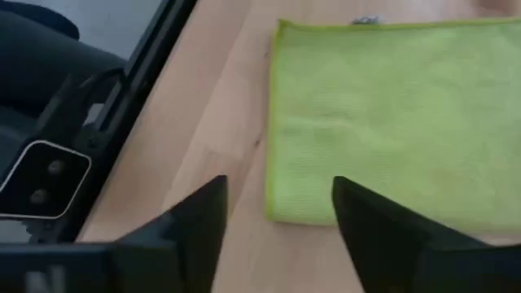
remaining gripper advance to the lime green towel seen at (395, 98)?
approximately 81 millimeters
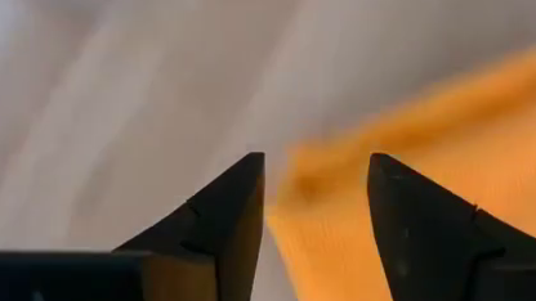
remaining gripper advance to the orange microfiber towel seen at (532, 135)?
approximately 62 millimeters
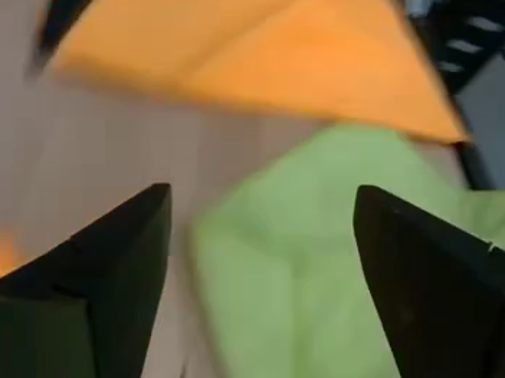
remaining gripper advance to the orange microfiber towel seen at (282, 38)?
approximately 343 millimeters
